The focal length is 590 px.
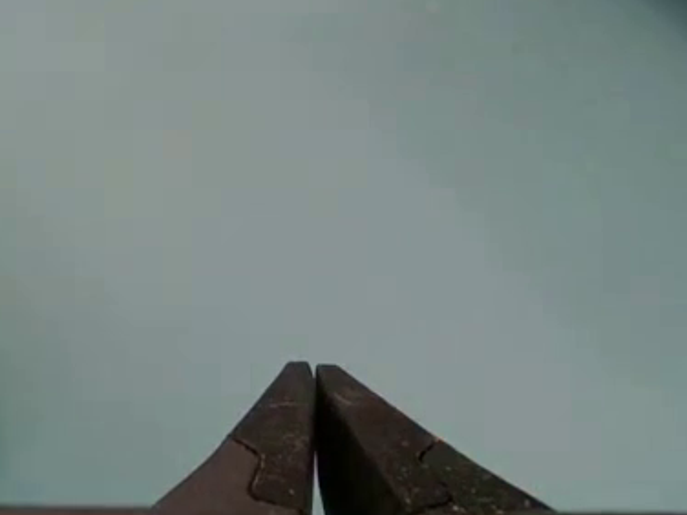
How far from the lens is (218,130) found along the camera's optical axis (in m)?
0.274

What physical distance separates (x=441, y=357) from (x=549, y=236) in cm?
7.0

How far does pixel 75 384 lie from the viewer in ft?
0.751

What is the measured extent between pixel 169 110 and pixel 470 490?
254 mm

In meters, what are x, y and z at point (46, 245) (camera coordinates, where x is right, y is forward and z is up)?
(-0.133, 0.250, 0.006)

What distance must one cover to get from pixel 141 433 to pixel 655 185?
0.237 meters

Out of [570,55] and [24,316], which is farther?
[570,55]

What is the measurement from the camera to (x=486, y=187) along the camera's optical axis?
26.8cm

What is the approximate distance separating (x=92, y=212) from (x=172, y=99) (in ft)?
0.222

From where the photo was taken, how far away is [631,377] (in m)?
0.240

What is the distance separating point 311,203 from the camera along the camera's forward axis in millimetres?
262

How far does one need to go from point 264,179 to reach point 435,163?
3.00 inches

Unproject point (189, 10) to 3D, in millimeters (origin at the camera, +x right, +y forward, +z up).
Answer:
(-79, 299, 127)

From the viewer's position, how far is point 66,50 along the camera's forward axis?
28.9 centimetres

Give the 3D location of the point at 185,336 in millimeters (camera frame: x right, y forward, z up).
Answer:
(-66, 238, -33)

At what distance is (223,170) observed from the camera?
26.7cm

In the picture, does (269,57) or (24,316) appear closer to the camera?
(24,316)

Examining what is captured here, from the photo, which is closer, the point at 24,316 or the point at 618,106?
the point at 24,316

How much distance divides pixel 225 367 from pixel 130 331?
44 millimetres

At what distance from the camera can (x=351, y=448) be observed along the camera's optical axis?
0.244 ft

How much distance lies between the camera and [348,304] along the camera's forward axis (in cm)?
24.6
